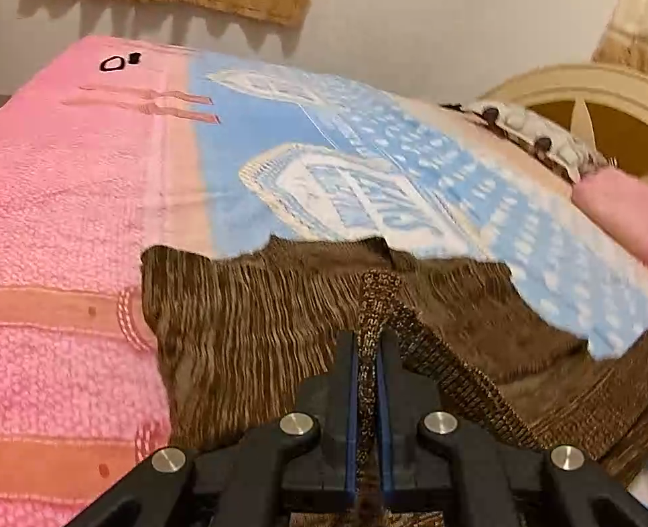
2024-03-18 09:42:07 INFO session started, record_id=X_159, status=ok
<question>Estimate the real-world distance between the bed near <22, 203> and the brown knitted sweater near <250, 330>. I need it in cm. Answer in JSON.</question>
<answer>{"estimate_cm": 24.5}</answer>
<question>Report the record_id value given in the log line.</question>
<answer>X_159</answer>
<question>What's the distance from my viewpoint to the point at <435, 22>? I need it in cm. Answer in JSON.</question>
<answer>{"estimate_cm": 205.5}</answer>
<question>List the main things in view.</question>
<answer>Bed, patterned bedding, brown knitted garment, headboard, black gripper</answer>
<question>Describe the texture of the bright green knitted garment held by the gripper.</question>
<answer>The knitted garment is brown rather than bright green, and it has a ribbed texture.</answer>
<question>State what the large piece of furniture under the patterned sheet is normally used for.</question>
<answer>It is normally used for sleeping or resting.</answer>
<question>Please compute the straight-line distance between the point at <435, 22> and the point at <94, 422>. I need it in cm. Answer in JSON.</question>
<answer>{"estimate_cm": 251.2}</answer>
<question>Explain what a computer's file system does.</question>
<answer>A file system organizes how data is stored, named and retrieved on a storage device.</answer>
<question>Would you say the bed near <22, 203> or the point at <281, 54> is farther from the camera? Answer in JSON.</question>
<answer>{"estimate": "point at <281, 54>"}</answer>
